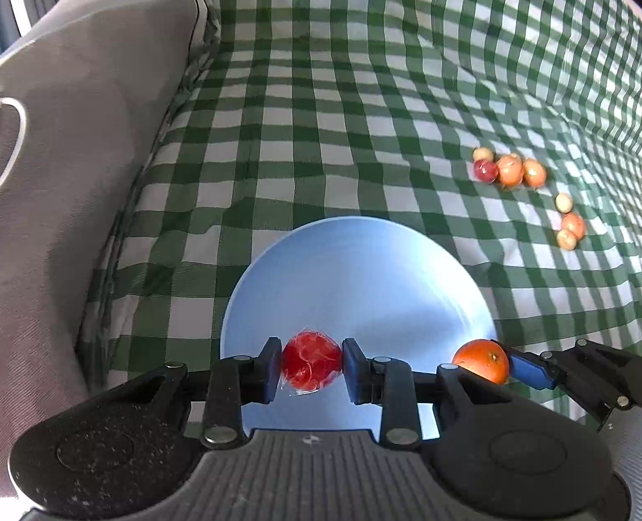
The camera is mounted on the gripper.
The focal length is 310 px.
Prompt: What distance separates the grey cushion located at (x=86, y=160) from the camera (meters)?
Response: 0.153

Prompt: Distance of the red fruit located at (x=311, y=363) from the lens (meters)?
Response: 0.135

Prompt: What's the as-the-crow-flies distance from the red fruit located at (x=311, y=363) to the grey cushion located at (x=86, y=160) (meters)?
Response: 0.190

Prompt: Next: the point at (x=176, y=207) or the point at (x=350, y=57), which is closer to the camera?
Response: point at (x=176, y=207)

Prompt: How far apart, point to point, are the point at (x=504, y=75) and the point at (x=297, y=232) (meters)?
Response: 0.555

